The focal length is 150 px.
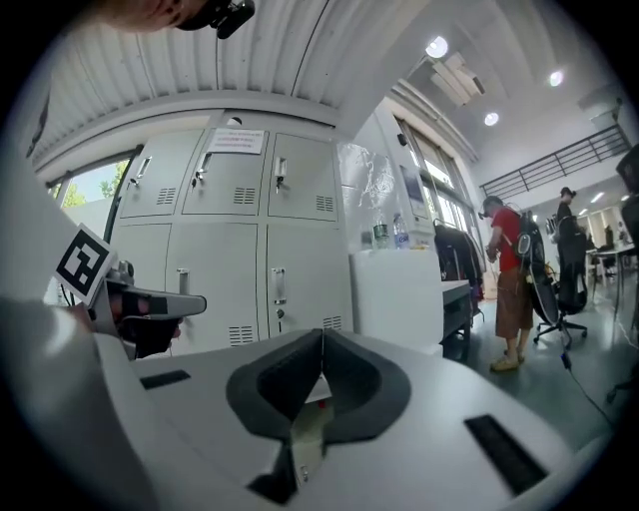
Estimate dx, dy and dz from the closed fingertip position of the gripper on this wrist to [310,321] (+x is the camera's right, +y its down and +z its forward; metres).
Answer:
(-0.032, 0.157, 0.347)

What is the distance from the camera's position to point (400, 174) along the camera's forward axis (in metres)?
1.505

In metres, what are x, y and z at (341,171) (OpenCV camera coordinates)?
(0.096, -0.413, 0.677)

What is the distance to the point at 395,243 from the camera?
0.649m

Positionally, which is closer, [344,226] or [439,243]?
[344,226]

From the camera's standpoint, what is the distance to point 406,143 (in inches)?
68.05

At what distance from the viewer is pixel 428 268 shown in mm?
635

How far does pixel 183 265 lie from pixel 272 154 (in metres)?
0.512

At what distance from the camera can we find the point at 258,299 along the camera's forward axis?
1.369ft

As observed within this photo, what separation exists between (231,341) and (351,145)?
3.573 feet

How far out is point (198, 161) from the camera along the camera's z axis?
0.409 meters

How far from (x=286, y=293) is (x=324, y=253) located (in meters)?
0.190

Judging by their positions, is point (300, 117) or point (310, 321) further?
point (300, 117)

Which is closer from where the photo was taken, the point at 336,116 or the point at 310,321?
the point at 310,321

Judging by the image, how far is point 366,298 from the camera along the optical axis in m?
0.514

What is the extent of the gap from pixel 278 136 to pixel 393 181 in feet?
2.294

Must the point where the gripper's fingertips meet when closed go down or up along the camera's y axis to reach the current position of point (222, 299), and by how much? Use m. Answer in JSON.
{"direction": "down", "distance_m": 0.075}

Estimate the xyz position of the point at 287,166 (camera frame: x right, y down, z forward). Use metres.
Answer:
(-0.138, -0.351, 0.532)

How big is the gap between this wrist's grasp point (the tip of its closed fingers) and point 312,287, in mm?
377

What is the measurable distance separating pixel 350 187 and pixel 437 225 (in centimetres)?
158.8

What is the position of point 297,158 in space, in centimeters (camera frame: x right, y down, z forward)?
(-10.5, -40.3, 55.5)

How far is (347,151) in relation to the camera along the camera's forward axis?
742mm

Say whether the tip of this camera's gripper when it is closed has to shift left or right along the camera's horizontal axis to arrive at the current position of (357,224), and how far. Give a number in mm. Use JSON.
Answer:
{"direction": "right", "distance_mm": 162}

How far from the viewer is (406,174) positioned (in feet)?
5.137

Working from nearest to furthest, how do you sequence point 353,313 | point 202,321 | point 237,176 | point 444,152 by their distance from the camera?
point 202,321 → point 237,176 → point 353,313 → point 444,152

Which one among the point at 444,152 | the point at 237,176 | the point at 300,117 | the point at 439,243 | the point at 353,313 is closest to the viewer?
the point at 237,176

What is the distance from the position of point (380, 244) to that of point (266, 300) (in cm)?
50.3
